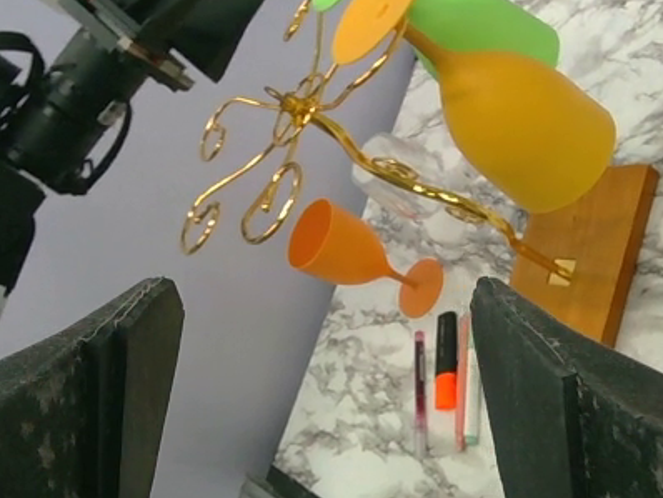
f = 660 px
What is the distance between the camera and the rack seen at (315,119) in meters? Tell me briefly.
Its depth is about 0.443 meters.

What's the z-distance of the spot at pixel (595,393) from the camera in meters? Tell me briefly.
Its depth is about 0.080 meters.

For this photo, is the spot at pixel (170,65) or the spot at pixel (602,253) closer to the camera? Tell me briefly.
It looks like the spot at pixel (170,65) is nearer.

What's the depth to the spot at pixel (355,387) in meters? Tell me briefly.
The spot at pixel (355,387) sits about 0.814 meters away.

